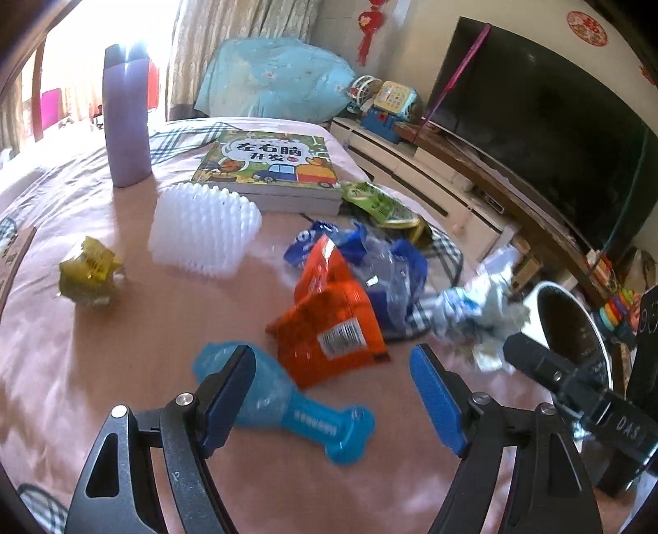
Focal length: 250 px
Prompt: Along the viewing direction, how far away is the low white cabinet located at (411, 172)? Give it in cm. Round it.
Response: 105 centimeters

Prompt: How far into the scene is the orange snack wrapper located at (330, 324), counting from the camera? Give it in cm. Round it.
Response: 14 centimeters

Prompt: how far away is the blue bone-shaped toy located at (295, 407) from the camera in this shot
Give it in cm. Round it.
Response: 12 centimeters

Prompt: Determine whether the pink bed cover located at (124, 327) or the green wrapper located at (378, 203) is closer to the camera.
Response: the pink bed cover

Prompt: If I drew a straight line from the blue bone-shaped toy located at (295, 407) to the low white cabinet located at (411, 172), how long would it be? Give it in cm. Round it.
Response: 115 centimeters

